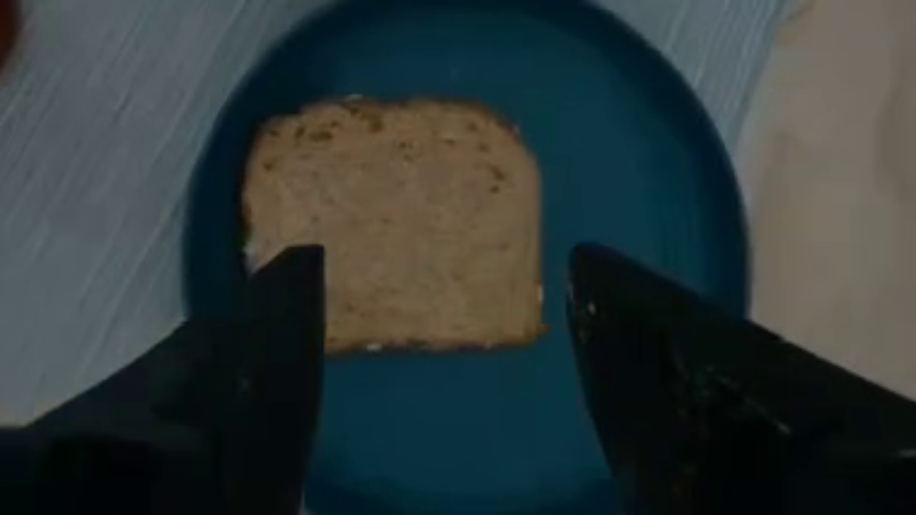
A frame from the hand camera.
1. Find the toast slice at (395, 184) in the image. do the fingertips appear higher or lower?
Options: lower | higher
lower
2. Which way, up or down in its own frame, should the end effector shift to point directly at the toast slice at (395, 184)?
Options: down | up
down
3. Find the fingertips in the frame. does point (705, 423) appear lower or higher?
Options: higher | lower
lower
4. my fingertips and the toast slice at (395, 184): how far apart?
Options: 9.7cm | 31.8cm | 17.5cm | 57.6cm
17.5cm
